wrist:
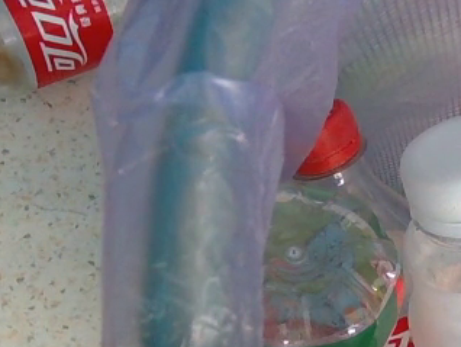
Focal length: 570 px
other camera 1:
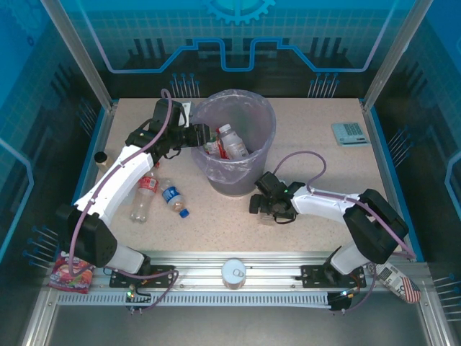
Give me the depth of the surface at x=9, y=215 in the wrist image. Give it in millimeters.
324
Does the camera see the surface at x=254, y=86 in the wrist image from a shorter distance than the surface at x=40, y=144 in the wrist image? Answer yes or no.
yes
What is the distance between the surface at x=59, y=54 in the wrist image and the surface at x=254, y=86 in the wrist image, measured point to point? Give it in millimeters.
266
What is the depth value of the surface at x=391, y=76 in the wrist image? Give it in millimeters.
194
